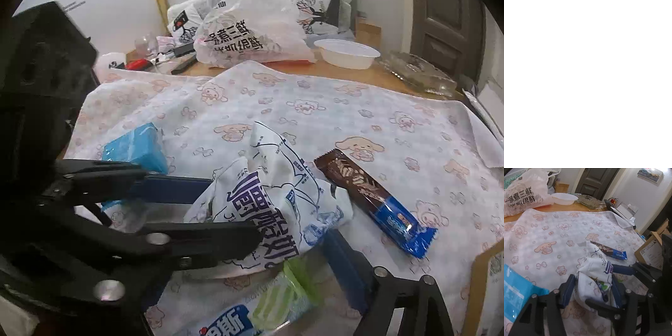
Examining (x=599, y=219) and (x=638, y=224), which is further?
(x=638, y=224)

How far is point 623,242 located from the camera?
0.272 metres

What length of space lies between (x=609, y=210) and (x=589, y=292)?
446mm

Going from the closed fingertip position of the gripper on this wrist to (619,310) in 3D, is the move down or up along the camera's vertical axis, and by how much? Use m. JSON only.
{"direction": "down", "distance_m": 0.023}

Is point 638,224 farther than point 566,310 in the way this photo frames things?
Yes

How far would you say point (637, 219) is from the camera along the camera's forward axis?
4.385 ft

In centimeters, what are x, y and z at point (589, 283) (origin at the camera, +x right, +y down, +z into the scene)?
(0.1, 4.2, 10.0)

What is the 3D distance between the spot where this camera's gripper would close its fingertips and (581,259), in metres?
0.047

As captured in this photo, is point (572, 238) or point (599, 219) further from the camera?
point (599, 219)

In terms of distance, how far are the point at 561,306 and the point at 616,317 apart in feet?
0.194

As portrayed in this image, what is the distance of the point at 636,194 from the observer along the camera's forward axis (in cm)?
114.3

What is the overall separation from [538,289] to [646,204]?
6.153ft

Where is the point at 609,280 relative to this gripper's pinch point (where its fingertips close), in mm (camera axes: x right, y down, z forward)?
(21, -2, -30)

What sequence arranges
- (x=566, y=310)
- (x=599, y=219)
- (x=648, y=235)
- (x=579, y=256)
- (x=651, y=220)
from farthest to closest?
(x=648, y=235), (x=651, y=220), (x=599, y=219), (x=579, y=256), (x=566, y=310)

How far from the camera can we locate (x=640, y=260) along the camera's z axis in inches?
9.04

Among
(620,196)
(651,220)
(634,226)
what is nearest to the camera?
(634,226)

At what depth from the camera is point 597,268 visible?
0.105m

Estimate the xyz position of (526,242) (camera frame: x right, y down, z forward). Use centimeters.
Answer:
(-13.6, -2.2, 13.6)

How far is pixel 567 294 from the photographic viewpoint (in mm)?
76

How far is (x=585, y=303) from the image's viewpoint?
3.57 inches

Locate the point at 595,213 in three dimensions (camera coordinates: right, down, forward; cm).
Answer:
(3.4, -18.2, 34.2)

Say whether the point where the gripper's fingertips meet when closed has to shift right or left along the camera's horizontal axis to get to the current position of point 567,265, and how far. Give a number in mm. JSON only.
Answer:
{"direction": "left", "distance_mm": 45}

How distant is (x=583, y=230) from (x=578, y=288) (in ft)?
0.559

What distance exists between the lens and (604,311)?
7.2 centimetres

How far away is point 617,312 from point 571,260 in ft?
0.394

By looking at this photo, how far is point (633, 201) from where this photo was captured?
1282 mm

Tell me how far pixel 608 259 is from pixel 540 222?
21.6cm
